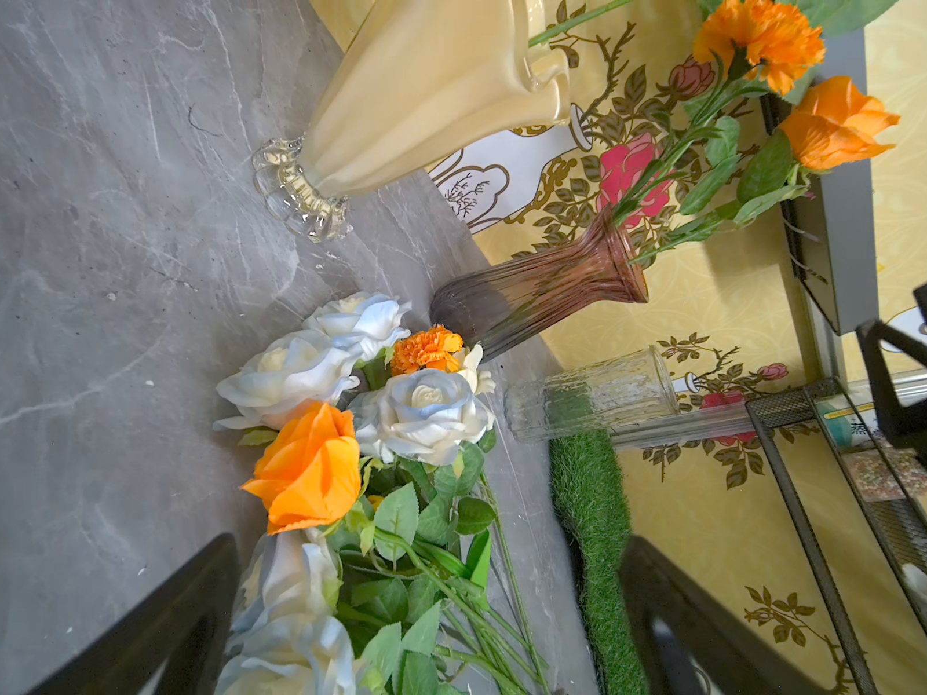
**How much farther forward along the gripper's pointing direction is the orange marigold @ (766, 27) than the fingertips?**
24 cm

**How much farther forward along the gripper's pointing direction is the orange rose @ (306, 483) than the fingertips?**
8 cm

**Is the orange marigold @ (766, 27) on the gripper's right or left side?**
right

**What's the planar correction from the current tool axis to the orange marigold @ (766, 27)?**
22 cm right and 14 cm up

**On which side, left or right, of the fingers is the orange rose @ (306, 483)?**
left

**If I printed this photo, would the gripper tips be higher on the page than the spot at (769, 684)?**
yes

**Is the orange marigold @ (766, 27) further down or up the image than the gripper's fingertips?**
up

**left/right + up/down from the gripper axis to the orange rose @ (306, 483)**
6 cm left and 6 cm down

